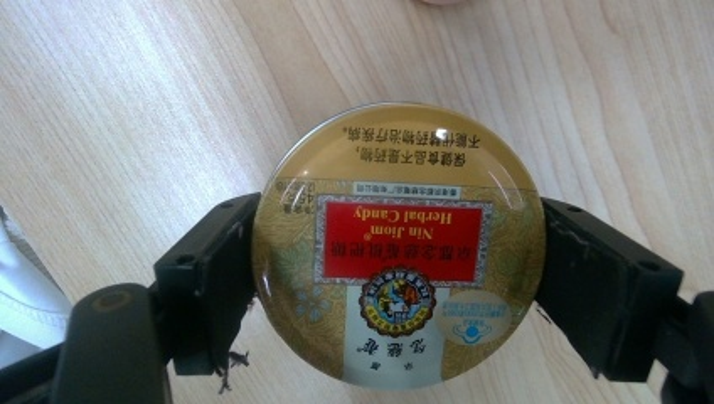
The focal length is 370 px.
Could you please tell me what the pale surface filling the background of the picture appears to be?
A light wood-grain tabletop
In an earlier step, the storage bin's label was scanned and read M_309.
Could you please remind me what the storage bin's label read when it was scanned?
The storage bin's label read M_309.
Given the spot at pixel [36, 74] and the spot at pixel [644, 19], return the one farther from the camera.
spot at pixel [644, 19]
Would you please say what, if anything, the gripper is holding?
A round gold candy tin
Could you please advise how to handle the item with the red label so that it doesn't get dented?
Grip its sides gently and evenly
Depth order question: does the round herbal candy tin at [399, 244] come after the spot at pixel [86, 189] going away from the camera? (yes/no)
No
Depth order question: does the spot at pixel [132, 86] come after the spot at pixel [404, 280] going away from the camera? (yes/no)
Yes
